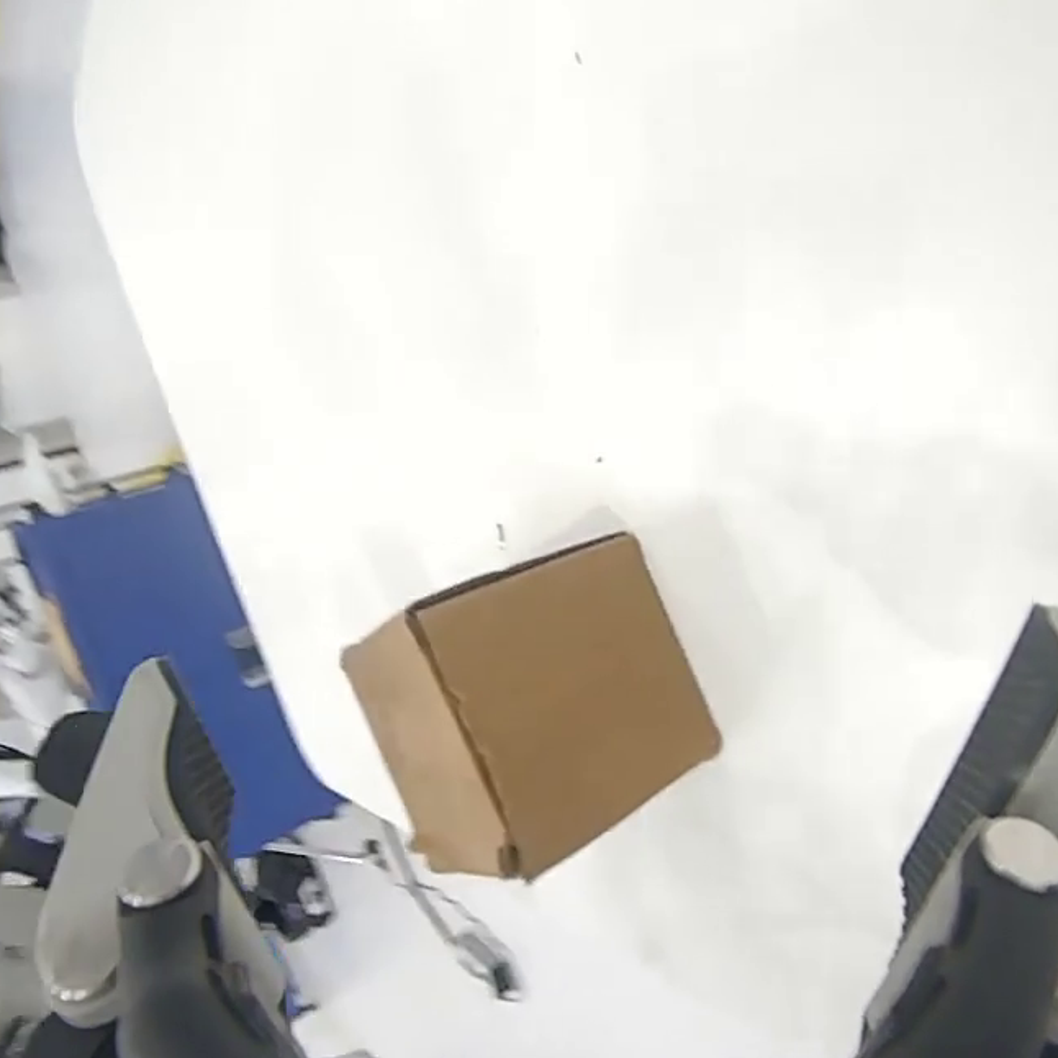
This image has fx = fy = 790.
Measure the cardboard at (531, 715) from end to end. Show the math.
Physical size ≈ 10.7 cm
Endpoints: (391, 775), (682, 652)
Size in the image = √((682 − 391)² + (775 − 652)²) = 316 px
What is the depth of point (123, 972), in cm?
7.6
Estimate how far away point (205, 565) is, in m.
1.251
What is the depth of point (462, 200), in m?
0.268
